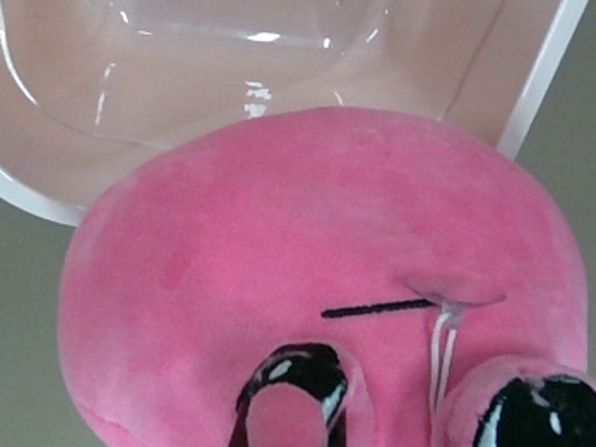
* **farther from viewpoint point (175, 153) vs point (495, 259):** Point (175, 153).
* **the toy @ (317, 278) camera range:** 7 in.
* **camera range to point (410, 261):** 7 in.
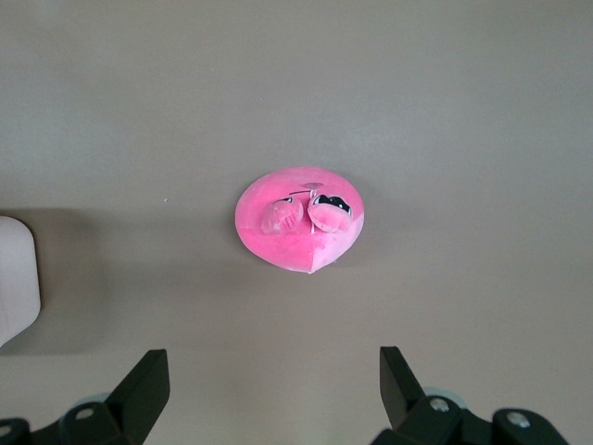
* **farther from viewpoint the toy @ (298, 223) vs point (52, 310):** Point (52, 310).
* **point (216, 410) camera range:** 26 in.
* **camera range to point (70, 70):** 22 in.
